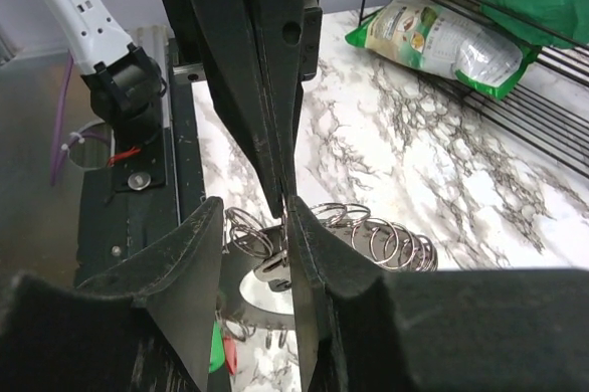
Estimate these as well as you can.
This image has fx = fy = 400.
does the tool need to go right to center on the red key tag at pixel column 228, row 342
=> nope
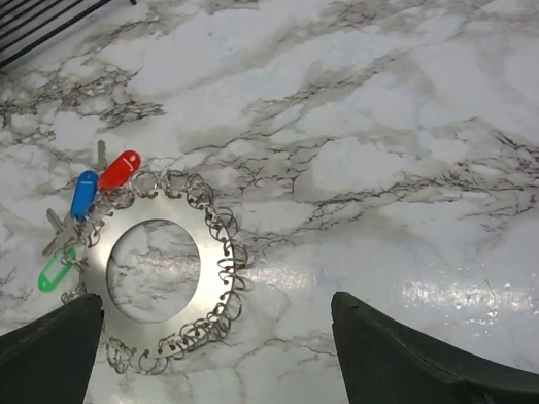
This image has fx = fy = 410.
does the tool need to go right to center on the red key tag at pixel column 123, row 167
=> nope
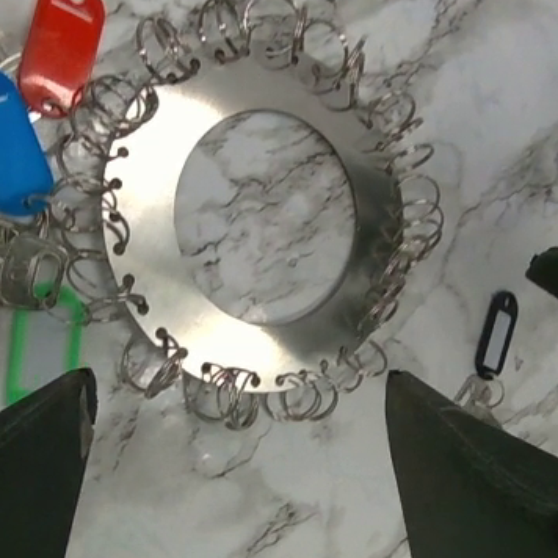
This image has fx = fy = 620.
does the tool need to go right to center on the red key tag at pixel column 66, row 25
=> nope
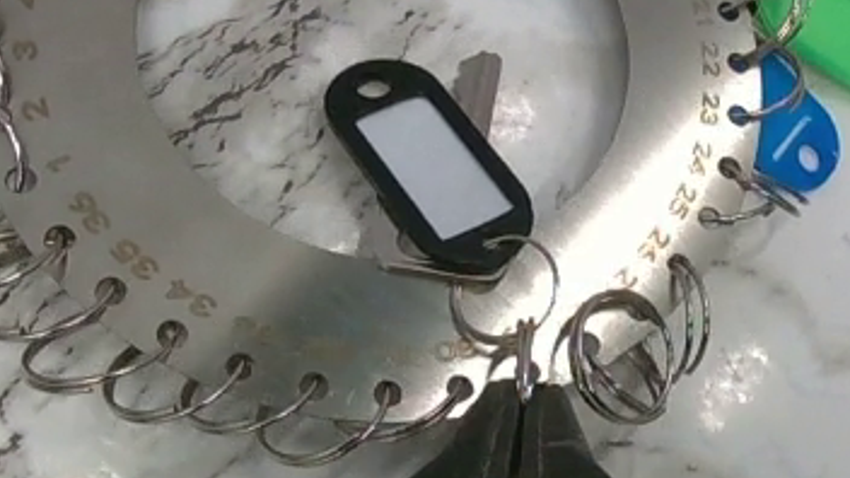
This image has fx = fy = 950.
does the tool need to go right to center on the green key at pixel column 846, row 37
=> yep
